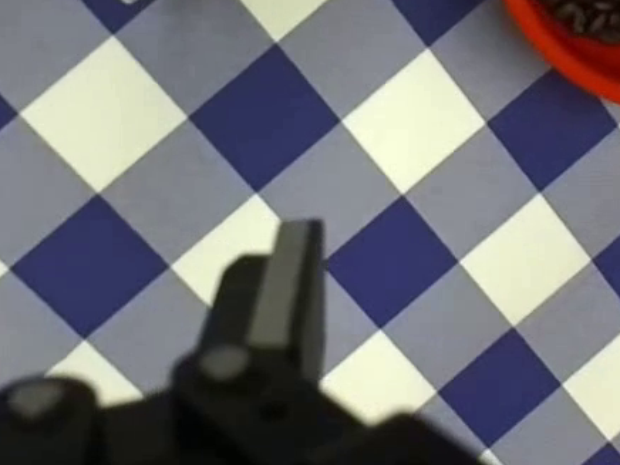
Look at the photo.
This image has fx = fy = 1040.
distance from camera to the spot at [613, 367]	0.461 m
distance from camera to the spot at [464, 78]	0.401 m
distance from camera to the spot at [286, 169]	0.402 m
